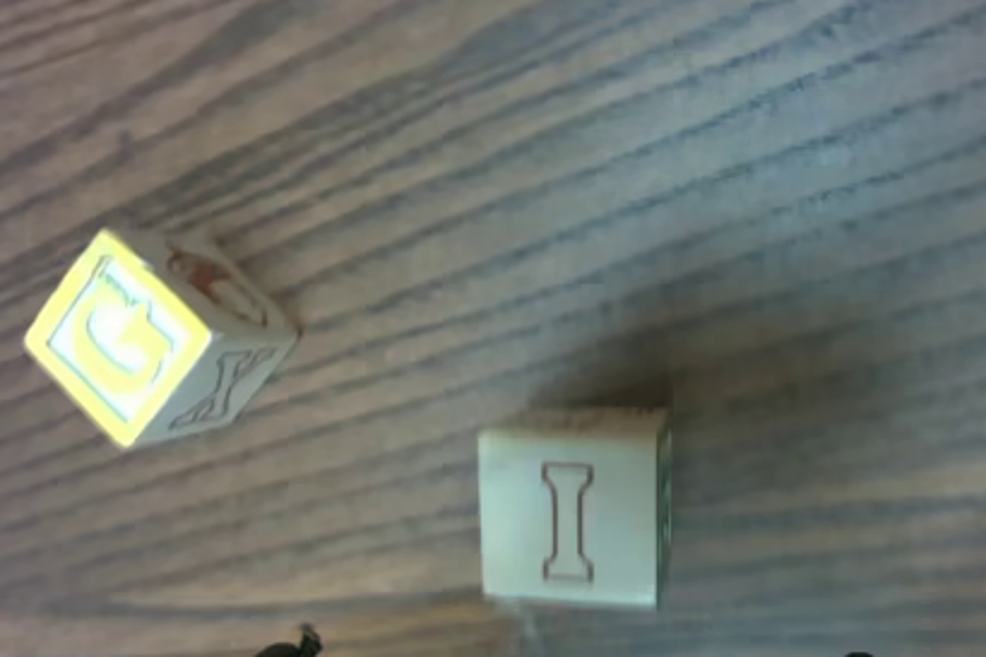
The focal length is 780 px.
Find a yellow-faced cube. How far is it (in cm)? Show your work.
Pixel: (159, 338)
Edge pixels: (77, 261), (237, 411)
Apparent size = sqrt((237 - 77)^2 + (411 - 261)^2) = 219 px
Real size ≈ 4.1 cm
Distance = focal length * real size / apparent size = 780 * 4.1 / 219 = 14.6 cm
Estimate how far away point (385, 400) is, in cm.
16.5
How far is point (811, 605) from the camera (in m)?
0.154
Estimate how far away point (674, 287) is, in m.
0.151
